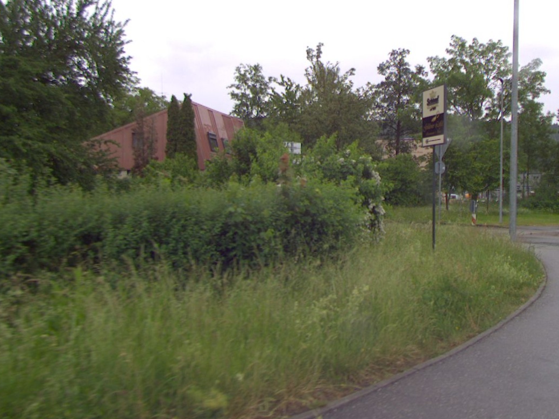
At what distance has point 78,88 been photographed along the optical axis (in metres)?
17.1

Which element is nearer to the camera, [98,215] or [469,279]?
[98,215]

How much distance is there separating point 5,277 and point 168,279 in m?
1.50

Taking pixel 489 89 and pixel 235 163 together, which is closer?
pixel 235 163

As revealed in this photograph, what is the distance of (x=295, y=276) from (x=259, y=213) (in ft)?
2.71

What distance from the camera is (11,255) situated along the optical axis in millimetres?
4654

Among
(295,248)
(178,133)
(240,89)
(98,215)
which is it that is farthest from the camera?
(240,89)

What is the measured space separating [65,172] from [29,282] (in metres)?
13.2

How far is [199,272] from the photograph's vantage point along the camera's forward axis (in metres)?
6.01

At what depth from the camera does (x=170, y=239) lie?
217 inches

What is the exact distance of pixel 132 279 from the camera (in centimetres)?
514

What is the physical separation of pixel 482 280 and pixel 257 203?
3118mm

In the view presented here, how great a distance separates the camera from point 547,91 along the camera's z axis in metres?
45.9

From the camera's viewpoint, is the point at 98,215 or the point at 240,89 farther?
the point at 240,89

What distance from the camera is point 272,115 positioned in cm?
4506

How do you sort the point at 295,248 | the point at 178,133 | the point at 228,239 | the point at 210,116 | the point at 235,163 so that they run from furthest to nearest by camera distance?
the point at 210,116
the point at 178,133
the point at 235,163
the point at 295,248
the point at 228,239

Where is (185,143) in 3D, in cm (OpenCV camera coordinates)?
(-587, -399, 3409)

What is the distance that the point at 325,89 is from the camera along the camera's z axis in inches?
614

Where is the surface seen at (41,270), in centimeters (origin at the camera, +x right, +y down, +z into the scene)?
(-209, 51, 487)

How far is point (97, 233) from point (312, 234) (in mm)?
2631

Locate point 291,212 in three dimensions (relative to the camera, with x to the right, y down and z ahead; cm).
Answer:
(16, 4, 670)

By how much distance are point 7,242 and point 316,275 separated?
10.3 feet

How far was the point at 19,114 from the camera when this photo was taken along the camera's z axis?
15.6 meters
